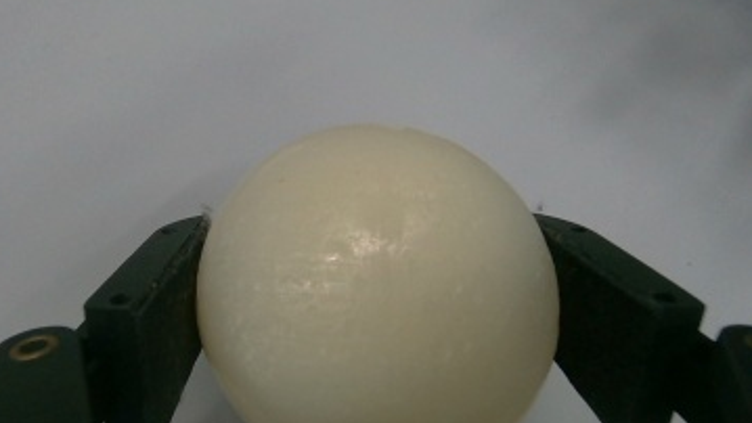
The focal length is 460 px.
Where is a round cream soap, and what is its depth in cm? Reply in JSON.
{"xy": [378, 287], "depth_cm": 6.8}
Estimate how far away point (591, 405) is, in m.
0.077
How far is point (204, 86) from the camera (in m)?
0.155
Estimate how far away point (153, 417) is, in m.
0.069
